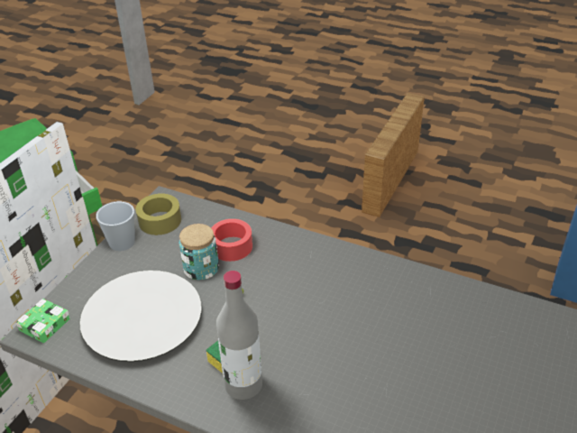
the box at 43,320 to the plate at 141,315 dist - 21 centimeters
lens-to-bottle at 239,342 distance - 123 centimeters
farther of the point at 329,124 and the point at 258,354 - The point at 329,124
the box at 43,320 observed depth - 147 centimeters
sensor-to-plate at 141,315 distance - 151 centimeters
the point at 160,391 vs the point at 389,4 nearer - The point at 160,391
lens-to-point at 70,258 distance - 212 centimeters
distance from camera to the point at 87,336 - 145 centimeters
